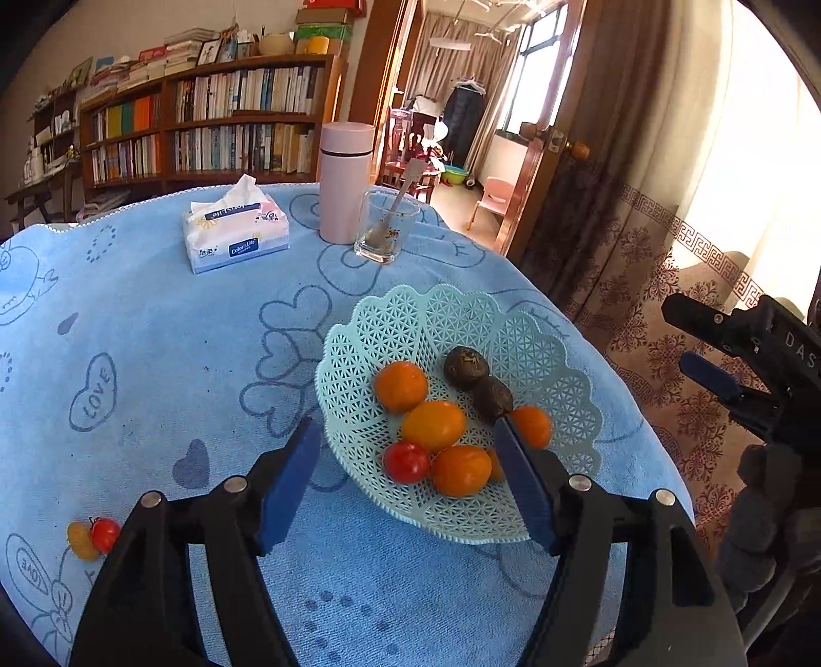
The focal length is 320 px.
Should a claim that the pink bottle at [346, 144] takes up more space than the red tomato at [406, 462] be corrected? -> no
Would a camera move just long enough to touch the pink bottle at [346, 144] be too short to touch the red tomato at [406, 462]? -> no
